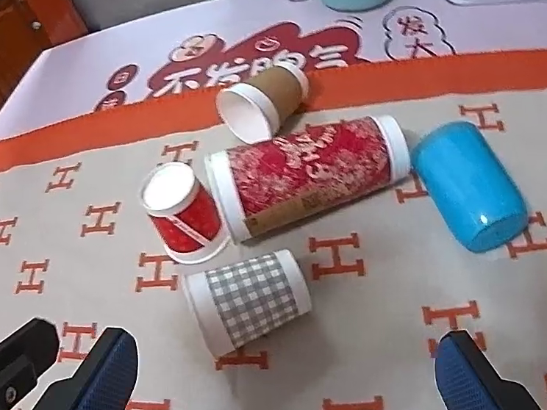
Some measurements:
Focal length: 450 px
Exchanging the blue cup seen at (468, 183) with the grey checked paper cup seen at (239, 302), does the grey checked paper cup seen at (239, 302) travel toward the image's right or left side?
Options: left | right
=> right
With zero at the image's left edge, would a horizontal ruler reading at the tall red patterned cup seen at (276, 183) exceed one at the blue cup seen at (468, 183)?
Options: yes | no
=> no
